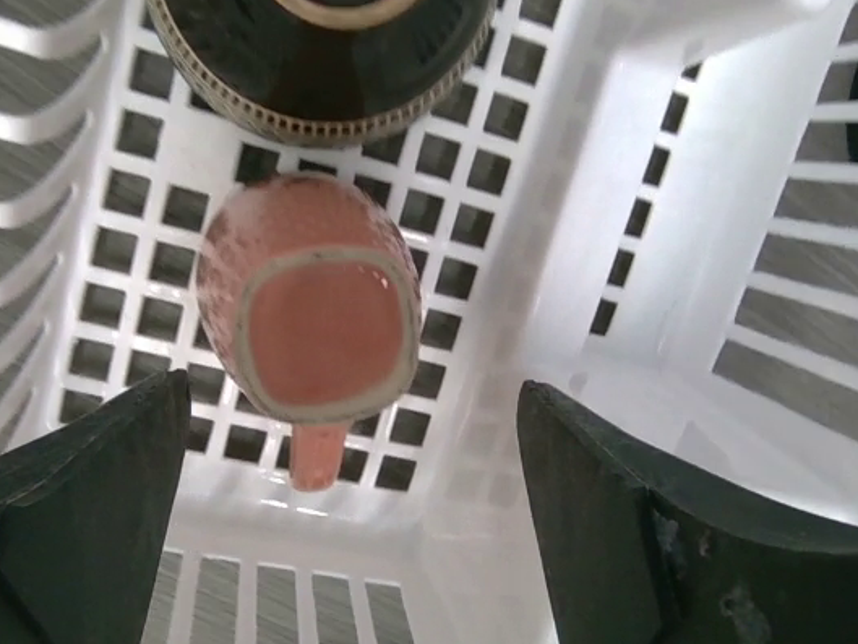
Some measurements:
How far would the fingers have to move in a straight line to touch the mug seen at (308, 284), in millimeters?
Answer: 29 millimeters
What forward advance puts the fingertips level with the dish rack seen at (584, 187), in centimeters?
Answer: 9.7 centimeters
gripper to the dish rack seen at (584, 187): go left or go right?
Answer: Right
